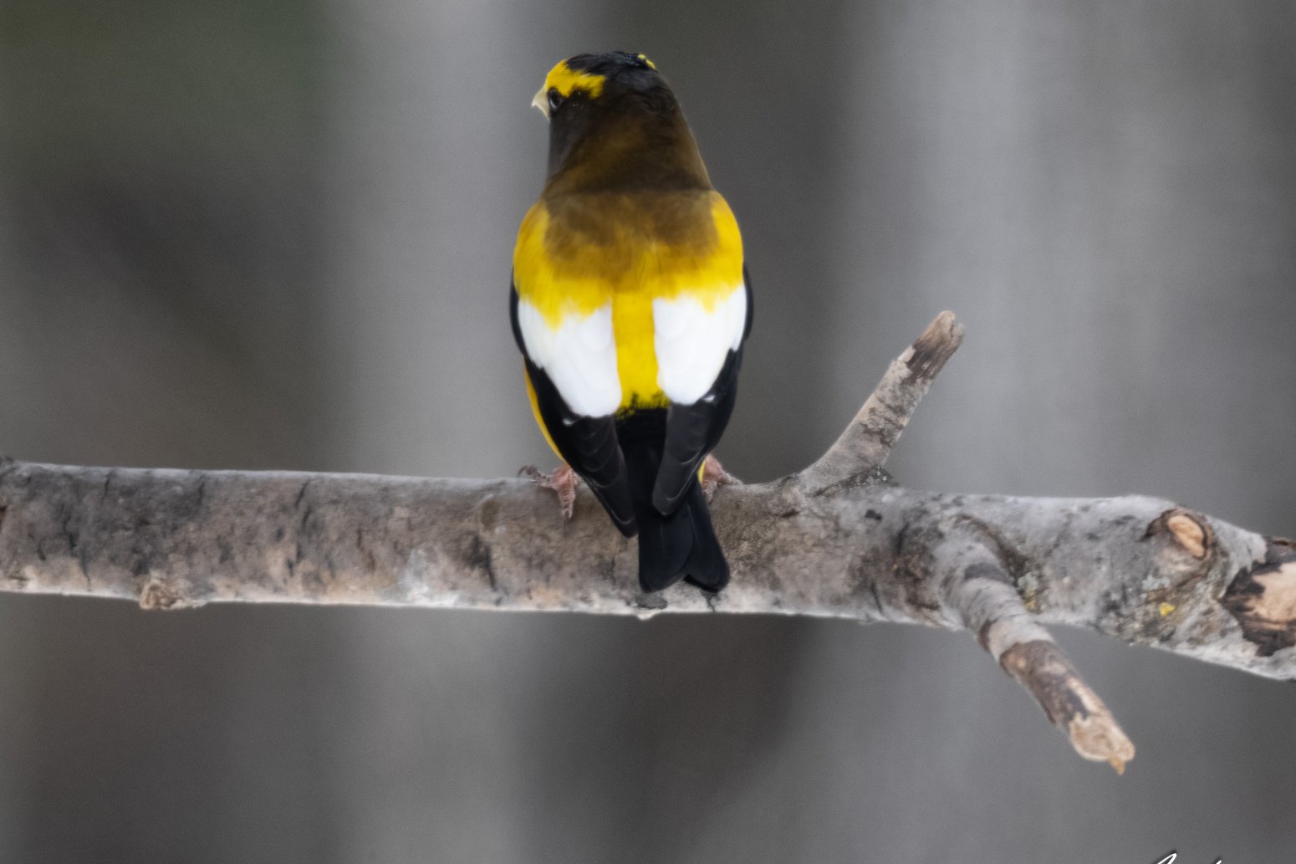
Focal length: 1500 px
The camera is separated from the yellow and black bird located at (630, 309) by 44.8 cm.
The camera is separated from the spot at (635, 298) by 44.9 cm.
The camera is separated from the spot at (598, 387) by 44.3 cm.
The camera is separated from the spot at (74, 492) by 49.3 cm.
